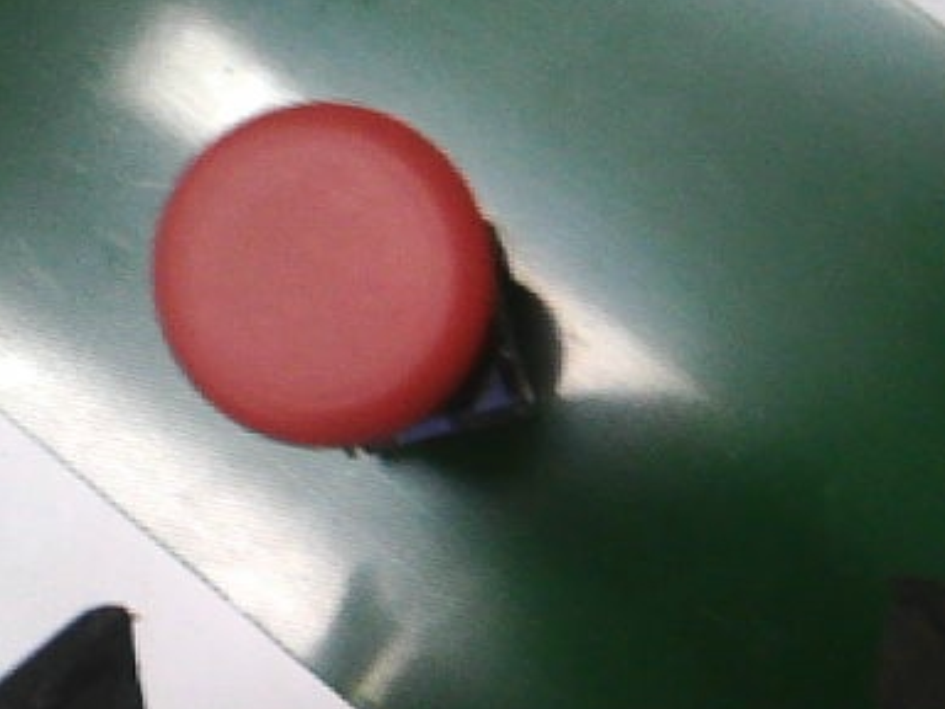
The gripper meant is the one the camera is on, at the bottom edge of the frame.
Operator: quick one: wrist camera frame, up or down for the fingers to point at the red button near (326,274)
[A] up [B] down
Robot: A
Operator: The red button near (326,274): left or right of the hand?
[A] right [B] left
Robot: B
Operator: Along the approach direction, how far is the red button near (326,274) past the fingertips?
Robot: 1.6 cm
